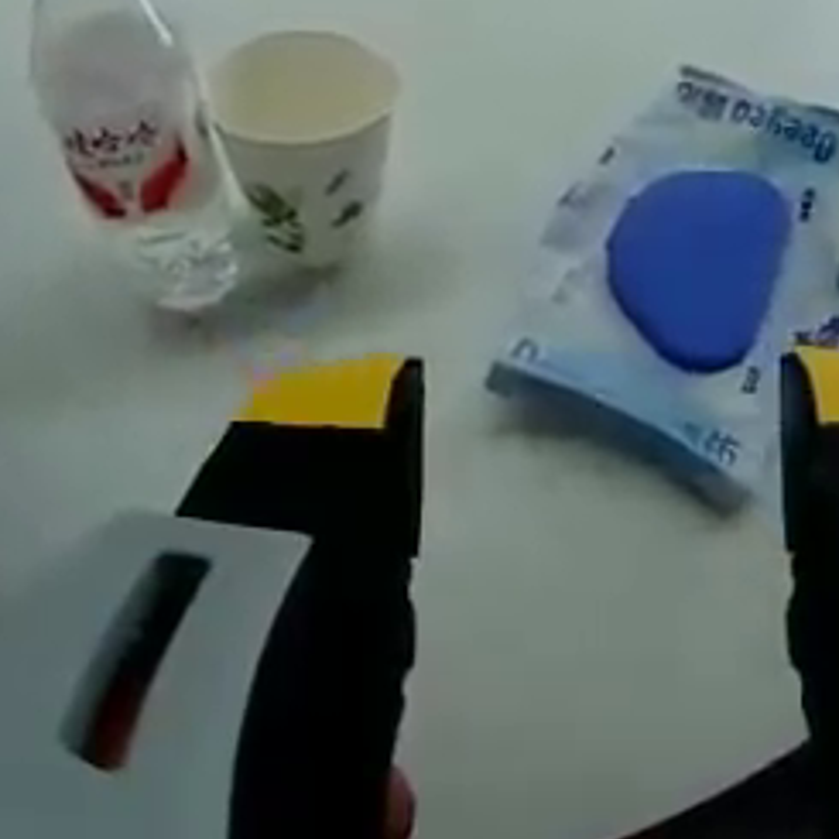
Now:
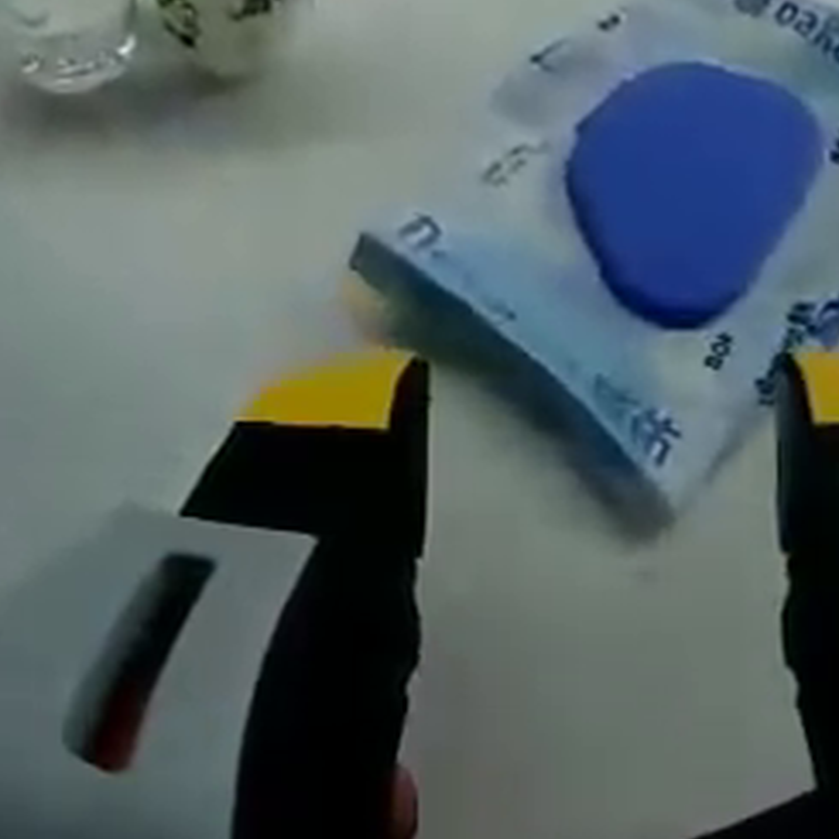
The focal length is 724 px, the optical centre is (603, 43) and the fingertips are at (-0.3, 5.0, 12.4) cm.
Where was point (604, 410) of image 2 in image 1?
[688, 439]
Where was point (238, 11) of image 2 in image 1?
[337, 220]
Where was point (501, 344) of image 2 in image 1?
[610, 413]
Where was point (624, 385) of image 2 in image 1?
[691, 418]
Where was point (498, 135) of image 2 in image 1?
[553, 266]
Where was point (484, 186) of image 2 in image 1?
[556, 306]
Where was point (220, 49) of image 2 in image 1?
[322, 249]
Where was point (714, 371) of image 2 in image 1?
[751, 395]
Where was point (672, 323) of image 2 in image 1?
[712, 368]
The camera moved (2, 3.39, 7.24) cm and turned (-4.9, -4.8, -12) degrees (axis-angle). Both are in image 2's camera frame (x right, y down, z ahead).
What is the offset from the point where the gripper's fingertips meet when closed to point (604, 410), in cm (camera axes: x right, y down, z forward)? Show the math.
Same point in image 1: (688, 439)
Lens distortion: large, but it mostly cancels out here
Corrected for the turn = (688, 439) rotated by (4.9, 4.8, 12) degrees = (669, 380)
Shift in x = 669 − 604 = 65 px
Pixels from centre = 669 − 603 = 66 px
Depth = (focal length × move right − pixels from centre × move ahead) ÷ shift = (724 × 2 − 66 × 7.24) ÷ 65 = (1448 − 477.84) ÷ 65 = 970.16 ÷ 65 = 14.9 cm
Right of the camera ≈ 0.0 cm
Down from the camera ≈ 8.3 cm
From the fingertips = (right, down, depth) − fingertips = (0.0, 8.3, 14.9) − (-0.3, 5.0, 12.4) = (0.3, 3.3, 2.5) cm
Would closing now pinch that exact spot? no
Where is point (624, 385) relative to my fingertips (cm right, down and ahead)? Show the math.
Same point in image 1: (691, 418)
Lens distortion: large, but it mostly cancels out here
Corrected for the turn = (691, 418) rotated by (4.9, 4.8, 12) degrees = (676, 362)
Shift in x = 676 − 624 = 52 px
Pixels from centre = 676 − 603 = 73 px
Depth = (focal length × move right − pixels from centre × move ahead) ÷ shift = (724 × 2 − 73 × 7.24) ÷ 52 = (1448 − 528.52) ÷ 52 = 919.48 ÷ 52 = 17.7 cm
Right of the camera ≈ 0.6 cm
Down from the camera ≈ 9.1 cm
From the fingertips = (right, down, depth) − fingertips = (0.6, 9.1, 17.7) − (-0.3, 5.0, 12.4) = (0.9, 4.1, 5.3) cm
Would closing now pinch that exact spot? no
